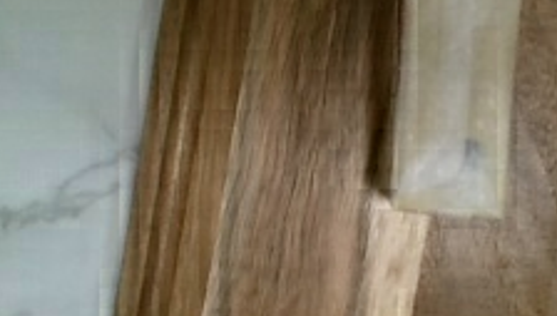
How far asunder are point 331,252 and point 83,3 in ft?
0.364

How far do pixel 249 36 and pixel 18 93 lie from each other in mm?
79

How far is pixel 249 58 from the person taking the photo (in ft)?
0.768

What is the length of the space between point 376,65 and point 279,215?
5.4cm

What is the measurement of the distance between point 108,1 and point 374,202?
0.345 feet

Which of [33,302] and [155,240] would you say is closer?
[155,240]

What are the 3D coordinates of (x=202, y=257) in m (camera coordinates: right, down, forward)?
(-0.023, 0.031, 0.239)

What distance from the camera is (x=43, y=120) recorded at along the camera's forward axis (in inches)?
10.10

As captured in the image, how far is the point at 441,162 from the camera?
0.648ft

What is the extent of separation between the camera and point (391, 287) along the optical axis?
0.234m

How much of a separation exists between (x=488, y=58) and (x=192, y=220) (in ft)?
0.335

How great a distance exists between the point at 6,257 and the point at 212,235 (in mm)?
73

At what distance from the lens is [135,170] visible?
9.97 inches

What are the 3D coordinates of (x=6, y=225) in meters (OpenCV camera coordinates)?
(-0.088, 0.022, 0.261)

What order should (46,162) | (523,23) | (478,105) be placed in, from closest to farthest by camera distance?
(478,105) < (523,23) < (46,162)

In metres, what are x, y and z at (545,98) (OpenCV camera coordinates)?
(0.080, -0.018, 0.224)

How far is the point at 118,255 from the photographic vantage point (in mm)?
257

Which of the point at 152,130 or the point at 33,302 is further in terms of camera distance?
the point at 33,302

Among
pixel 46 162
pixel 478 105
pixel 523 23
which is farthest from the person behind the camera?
pixel 46 162

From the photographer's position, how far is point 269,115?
0.234m

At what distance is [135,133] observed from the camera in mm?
252

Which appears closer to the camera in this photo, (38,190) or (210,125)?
(210,125)

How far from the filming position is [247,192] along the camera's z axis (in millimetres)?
236
